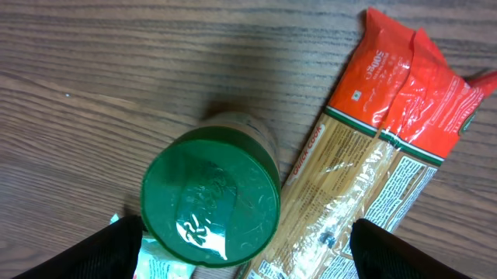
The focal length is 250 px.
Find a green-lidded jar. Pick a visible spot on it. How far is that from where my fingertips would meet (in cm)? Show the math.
Where the fingertips would meet: at (245, 230), depth ~ 9.5 cm
Green-lidded jar: at (211, 185), depth ~ 11.0 cm
Ahead = object depth - fingertip depth = 11.0 - 9.5 = 1.5 cm
Right of the fingertips ~ -1.5 cm
Down from the fingertips ~ -1.4 cm
Total distance = sqrt(ahead**2 + right**2 + down**2) = sqrt(1.5**2 + (-1.5)**2 + (-1.4)**2) = 2.5 cm
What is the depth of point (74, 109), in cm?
20.1
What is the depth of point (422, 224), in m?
0.196
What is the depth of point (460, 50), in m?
0.164
